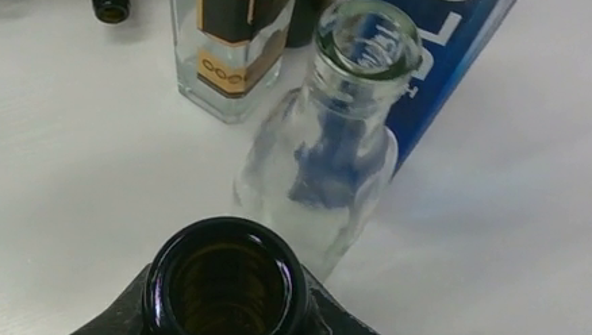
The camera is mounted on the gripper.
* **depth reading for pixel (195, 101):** 0.440m
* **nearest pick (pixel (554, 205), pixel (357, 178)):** pixel (357, 178)
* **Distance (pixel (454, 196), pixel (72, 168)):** 0.279m
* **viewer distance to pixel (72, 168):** 0.407m
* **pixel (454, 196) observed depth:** 0.443m
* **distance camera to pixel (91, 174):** 0.407m
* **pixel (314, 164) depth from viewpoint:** 0.203m
